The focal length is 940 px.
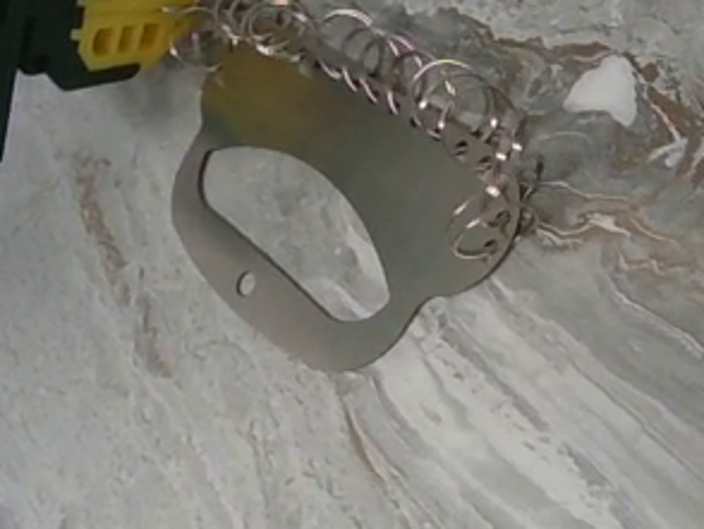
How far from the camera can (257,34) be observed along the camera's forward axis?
0.34m

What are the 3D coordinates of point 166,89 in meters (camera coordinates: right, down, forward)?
(-0.070, -0.066, 0.361)

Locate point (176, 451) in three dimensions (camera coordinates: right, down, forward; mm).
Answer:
(-54, 58, 292)

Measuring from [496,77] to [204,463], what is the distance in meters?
0.14

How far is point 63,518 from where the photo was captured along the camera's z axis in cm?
31.5

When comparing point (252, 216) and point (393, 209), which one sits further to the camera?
point (252, 216)

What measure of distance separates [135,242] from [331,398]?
0.12 metres

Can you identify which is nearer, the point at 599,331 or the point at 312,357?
the point at 599,331

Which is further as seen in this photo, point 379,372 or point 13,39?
point 13,39

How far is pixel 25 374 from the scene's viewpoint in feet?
1.17

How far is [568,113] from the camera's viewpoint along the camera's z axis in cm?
24.4

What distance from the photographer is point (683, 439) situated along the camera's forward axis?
0.20 m

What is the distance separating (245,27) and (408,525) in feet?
0.64

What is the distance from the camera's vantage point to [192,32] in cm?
35.9

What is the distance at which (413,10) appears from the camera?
293mm

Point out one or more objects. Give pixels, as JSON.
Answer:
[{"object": "keyring", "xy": [336, 202]}]

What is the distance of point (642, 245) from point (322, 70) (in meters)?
0.13

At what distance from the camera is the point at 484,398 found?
231 millimetres
